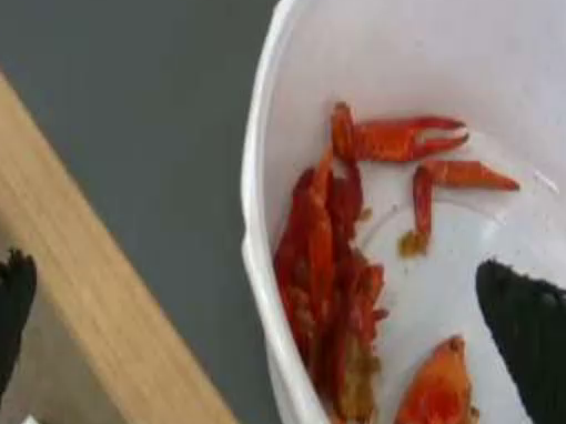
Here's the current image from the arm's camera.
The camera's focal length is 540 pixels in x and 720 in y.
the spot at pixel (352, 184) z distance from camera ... 0.28 m
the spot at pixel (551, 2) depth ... 0.26 m
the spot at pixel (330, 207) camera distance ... 0.27 m
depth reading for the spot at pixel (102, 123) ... 0.28 m
